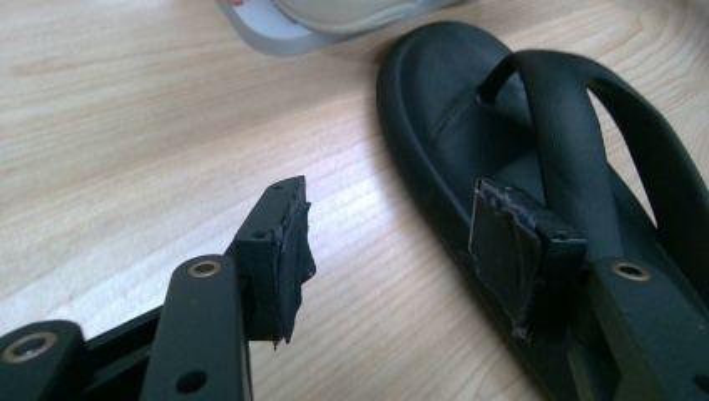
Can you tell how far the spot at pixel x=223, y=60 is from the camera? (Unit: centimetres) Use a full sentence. The spot at pixel x=223, y=60 is at a depth of 18.8 centimetres.
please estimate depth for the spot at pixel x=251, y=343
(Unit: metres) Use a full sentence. In this image, the depth of the spot at pixel x=251, y=343 is roughly 0.138 metres.
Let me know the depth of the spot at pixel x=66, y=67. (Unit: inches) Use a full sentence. Along the camera's viewing axis, the spot at pixel x=66, y=67 is 6.5 inches out.
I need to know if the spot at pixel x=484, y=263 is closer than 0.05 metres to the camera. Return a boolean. false
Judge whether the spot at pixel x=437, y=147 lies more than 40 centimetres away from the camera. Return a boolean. false
